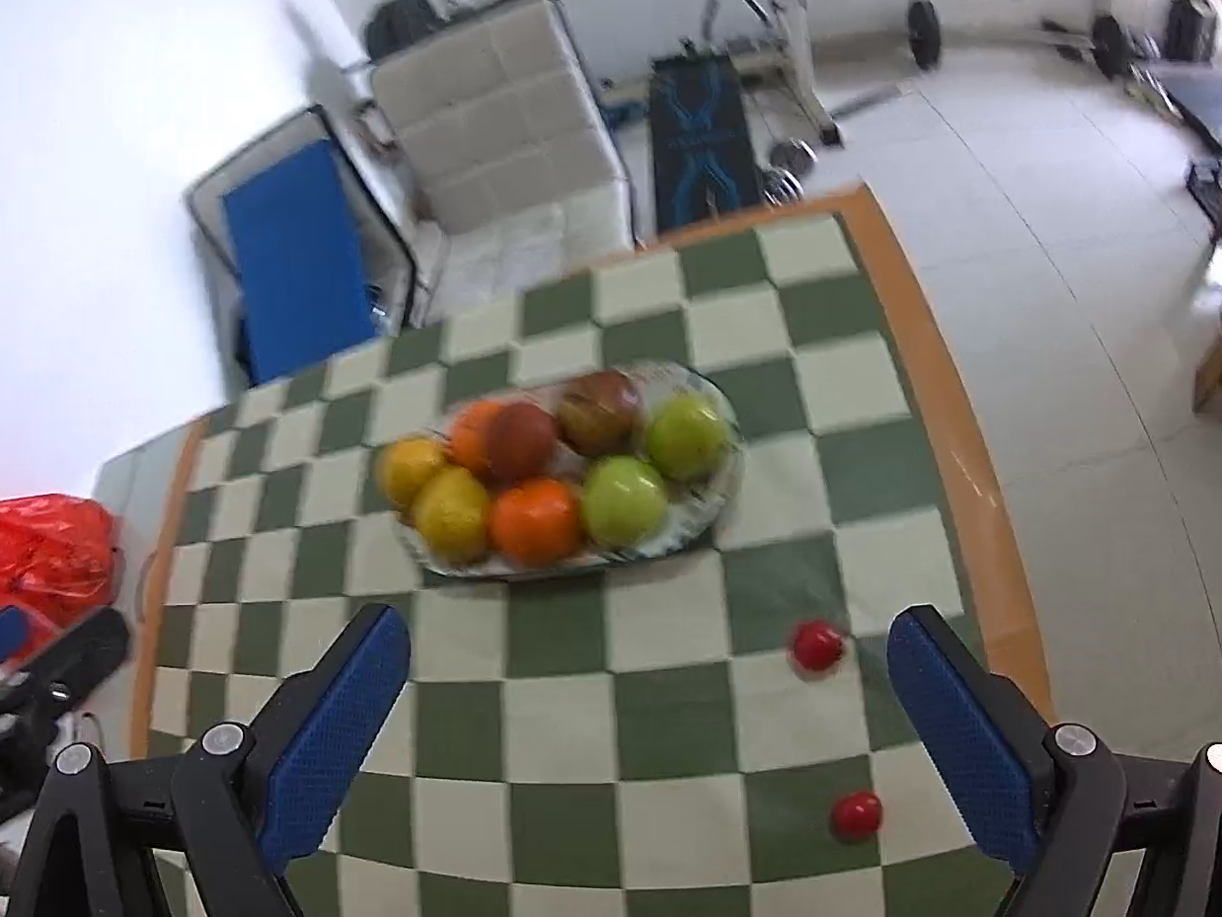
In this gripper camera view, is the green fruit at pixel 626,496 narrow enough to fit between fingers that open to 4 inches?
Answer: yep
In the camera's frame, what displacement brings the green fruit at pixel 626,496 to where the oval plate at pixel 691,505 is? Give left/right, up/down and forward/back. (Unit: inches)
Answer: right: 1.7, down: 0.3, forward: 1.1
